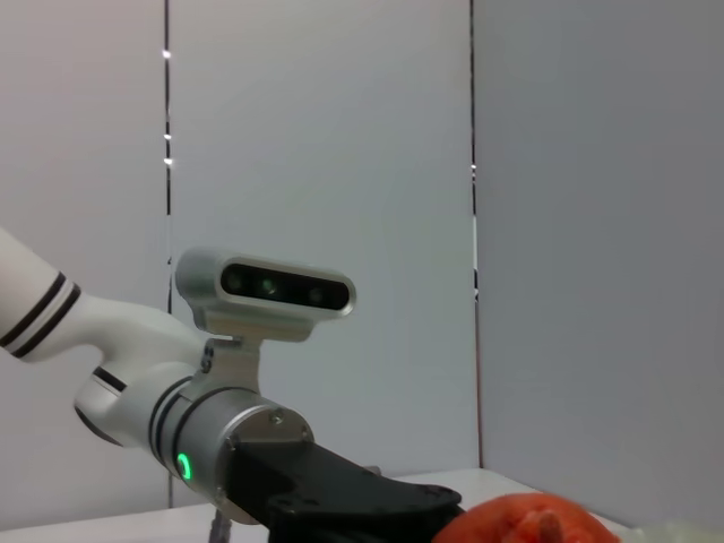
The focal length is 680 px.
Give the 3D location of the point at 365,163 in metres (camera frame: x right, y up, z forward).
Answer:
(-0.005, 0.142, 0.887)

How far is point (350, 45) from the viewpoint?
0.88 meters

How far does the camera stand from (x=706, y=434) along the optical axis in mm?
611

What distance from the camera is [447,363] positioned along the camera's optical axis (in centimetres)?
92.4

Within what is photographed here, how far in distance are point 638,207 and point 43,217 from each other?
0.63 meters

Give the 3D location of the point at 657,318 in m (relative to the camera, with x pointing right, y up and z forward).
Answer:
(0.275, -0.044, 0.658)

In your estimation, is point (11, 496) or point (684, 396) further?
point (11, 496)

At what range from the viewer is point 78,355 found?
774 millimetres

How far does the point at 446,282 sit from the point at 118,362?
0.56 metres

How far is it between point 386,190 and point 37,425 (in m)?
0.49

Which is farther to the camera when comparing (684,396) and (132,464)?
(132,464)

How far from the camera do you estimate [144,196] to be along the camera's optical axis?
79.8 cm

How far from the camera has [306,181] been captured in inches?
33.89

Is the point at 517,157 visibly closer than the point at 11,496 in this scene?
No

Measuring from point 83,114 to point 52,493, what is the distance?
1.386 feet

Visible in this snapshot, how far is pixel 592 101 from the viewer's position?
2.409ft

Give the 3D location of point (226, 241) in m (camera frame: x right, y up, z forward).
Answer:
(-0.173, 0.038, 0.829)

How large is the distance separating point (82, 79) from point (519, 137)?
1.695 ft

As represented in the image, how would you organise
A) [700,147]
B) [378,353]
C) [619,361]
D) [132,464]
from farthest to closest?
[378,353] → [132,464] → [619,361] → [700,147]

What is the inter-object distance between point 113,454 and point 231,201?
321 mm

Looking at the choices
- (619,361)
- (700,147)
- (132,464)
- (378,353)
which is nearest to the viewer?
(700,147)

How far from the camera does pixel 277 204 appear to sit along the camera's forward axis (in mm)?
849

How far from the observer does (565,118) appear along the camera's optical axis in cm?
77.5
